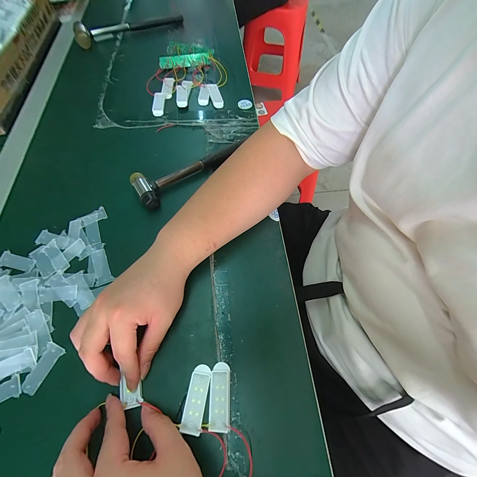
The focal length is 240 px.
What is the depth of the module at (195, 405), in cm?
24.0
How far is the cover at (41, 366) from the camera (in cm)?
25.1
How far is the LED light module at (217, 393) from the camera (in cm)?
24.1
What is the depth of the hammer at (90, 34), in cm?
56.3
